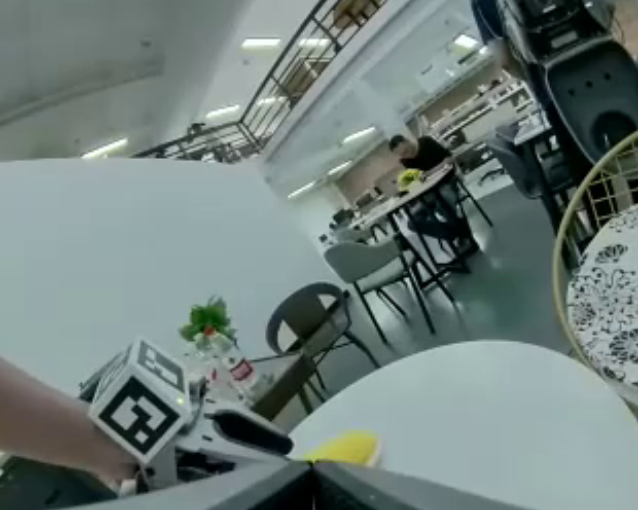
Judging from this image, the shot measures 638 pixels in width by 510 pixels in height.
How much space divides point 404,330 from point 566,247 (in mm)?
1178

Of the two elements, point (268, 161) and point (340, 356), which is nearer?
point (340, 356)

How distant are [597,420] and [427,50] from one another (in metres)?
4.618

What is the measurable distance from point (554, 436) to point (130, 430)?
1.178 feet

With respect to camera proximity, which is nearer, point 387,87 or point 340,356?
point 340,356

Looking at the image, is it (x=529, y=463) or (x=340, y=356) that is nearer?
(x=529, y=463)

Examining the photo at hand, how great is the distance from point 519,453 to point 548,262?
1969 millimetres

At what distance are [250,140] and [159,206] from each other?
3538 mm

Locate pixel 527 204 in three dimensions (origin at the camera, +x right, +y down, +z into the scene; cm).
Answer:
(202.2, -55.7, 275.4)

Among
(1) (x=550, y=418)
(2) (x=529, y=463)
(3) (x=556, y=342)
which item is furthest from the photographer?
(3) (x=556, y=342)

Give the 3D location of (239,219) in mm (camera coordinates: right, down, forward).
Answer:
(-868, -409, 3414)

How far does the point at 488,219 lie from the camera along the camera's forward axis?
2992mm

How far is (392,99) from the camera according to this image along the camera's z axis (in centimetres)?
432.3

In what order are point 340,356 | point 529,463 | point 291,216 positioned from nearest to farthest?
point 529,463 → point 340,356 → point 291,216

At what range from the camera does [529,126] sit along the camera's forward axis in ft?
4.902

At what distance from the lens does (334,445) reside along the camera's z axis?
32.9cm

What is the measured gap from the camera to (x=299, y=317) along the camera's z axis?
1998mm

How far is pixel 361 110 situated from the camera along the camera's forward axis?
456.7cm

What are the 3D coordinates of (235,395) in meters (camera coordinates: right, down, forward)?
(-0.241, 0.396, 0.806)

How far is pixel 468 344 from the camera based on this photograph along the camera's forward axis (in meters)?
0.404

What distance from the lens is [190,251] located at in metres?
2.846

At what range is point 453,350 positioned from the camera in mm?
414

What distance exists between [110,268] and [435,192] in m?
2.810
